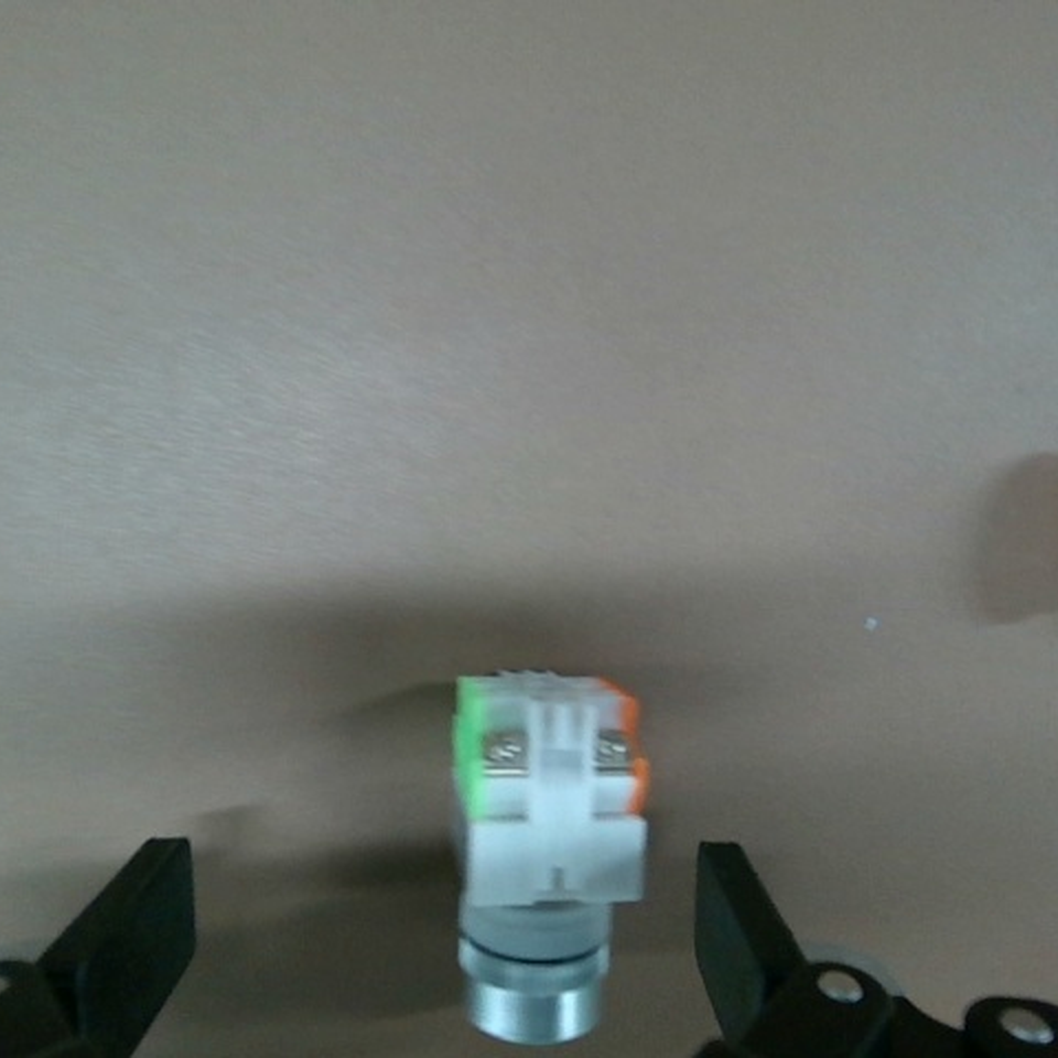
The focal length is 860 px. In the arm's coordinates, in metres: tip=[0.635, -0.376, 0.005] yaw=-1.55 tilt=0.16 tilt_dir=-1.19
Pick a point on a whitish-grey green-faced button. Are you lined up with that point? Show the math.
Whitish-grey green-faced button: pixel (549, 847)
Spot straight below the gripper: (447, 861)
Error right in the picture ~ 0.015 m
Error up in the picture ~ 0.011 m
Picture right, in the arm's axes = (cos(yaw), sin(yaw)) = (cos(-1.55), sin(-1.55)) = (0.021, -1.000)
Picture up, in the arm's axes = (-sin(yaw), cos(yaw)) = (1.000, 0.021)
Move = error right * picture right + error up * picture up = 0.015 * (0.021, -1.000) + 0.011 * (1.000, 0.021) = (0.011, -0.015) m
Goal = tip + move = (0.635, -0.376) + (0.011, -0.015) = (0.646, -0.391) m
Length of the move = sqrt(0.011**2 + (-0.015)**2) = 0.019 m
Lined up (within 0.02 m)? 0.019 < 0.02, so yes
